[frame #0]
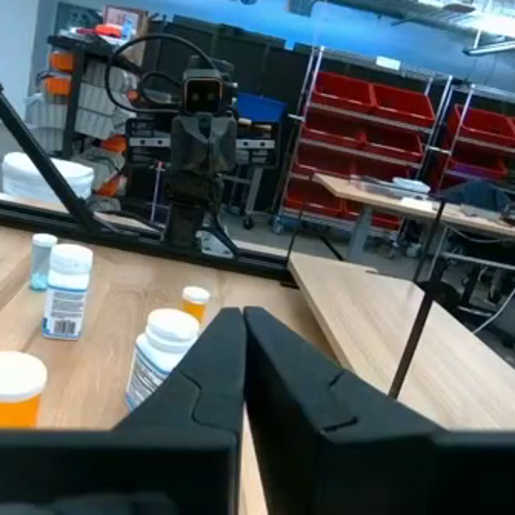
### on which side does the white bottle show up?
left

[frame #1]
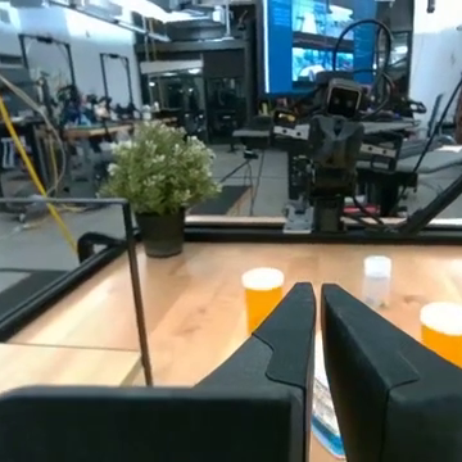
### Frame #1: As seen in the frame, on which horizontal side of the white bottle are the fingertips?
left

